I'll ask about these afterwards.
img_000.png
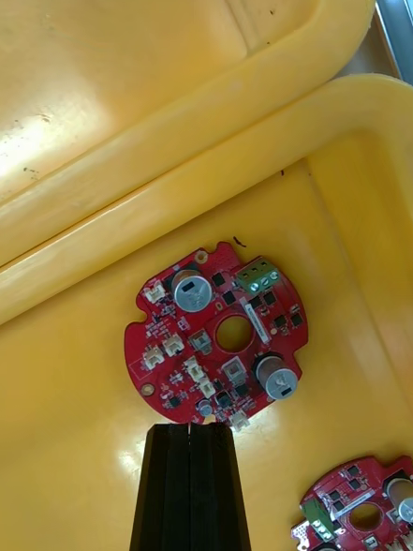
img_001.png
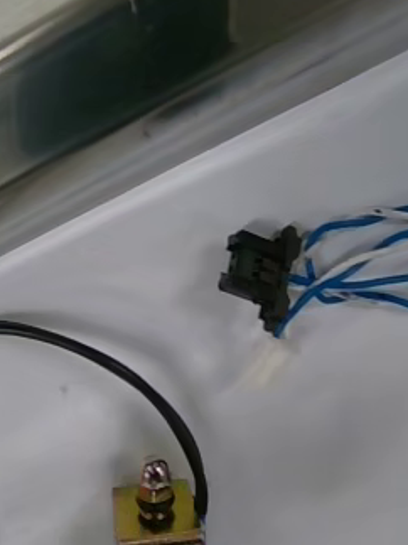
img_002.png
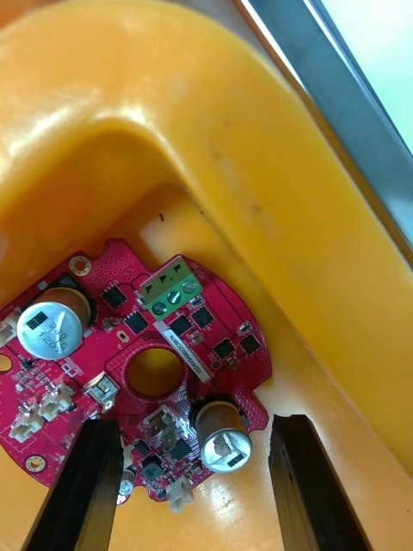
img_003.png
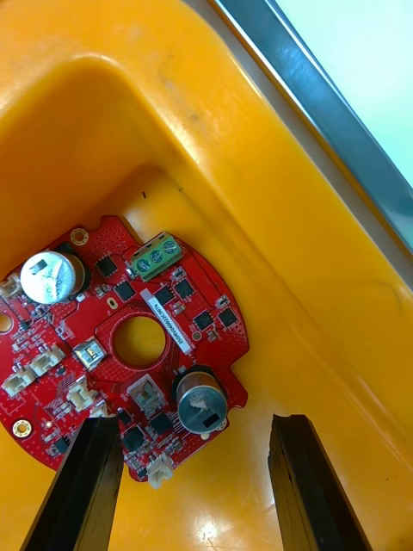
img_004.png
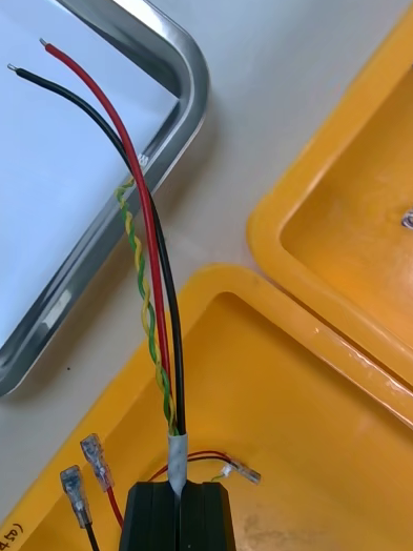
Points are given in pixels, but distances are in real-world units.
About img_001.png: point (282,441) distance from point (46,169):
66 millimetres
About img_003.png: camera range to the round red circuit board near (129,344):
125 millimetres
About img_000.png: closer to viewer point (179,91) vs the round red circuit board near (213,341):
Point (179,91)
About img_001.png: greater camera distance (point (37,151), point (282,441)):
Point (282,441)
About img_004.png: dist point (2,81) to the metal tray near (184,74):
114 millimetres
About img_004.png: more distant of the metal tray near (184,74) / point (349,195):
Point (349,195)
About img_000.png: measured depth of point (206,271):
171 millimetres
